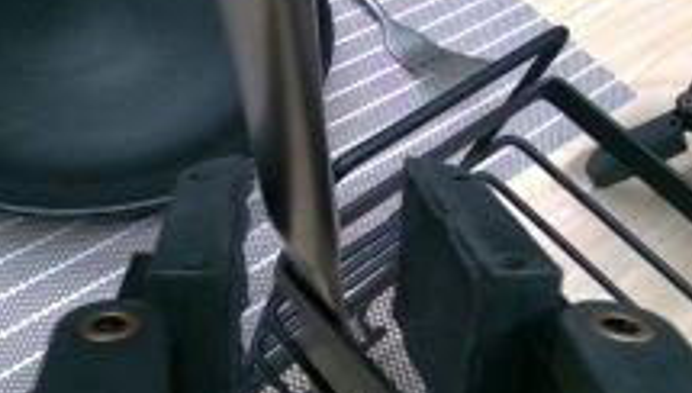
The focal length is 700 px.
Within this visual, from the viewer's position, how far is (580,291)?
28.8cm

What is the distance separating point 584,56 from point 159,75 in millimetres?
215

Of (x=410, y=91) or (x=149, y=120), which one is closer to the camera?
(x=149, y=120)

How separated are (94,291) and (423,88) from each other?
0.576ft

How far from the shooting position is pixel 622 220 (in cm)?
31.5

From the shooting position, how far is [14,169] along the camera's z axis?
0.244 meters

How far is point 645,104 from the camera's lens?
1.175ft

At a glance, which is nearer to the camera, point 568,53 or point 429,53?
point 429,53

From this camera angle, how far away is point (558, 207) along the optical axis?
0.309m

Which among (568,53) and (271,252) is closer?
(271,252)

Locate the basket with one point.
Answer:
(619, 140)

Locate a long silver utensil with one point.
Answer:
(271, 40)

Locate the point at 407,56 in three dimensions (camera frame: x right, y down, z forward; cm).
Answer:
(2.8, -6.6, 33.6)

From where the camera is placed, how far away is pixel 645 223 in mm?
316

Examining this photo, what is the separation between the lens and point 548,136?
1.086ft

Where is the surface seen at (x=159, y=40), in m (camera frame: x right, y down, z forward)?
(-0.083, -0.069, 0.300)

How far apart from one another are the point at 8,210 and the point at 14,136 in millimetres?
50

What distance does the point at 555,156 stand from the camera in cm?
32.5

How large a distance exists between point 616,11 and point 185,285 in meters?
0.377
